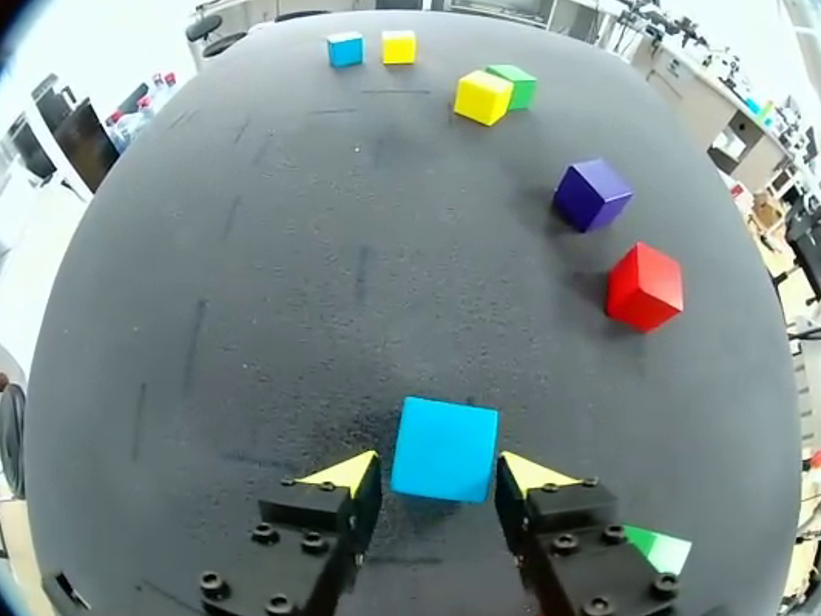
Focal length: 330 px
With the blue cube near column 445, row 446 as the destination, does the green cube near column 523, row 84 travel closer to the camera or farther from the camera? Closer
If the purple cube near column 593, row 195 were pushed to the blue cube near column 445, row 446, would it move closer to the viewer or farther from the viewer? Closer
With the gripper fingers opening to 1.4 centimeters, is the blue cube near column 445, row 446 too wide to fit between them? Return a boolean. True
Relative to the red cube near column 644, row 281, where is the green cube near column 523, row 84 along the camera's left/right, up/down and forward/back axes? Left by 2.9 centimeters / up by 17.2 centimeters / forward by 6.5 centimeters
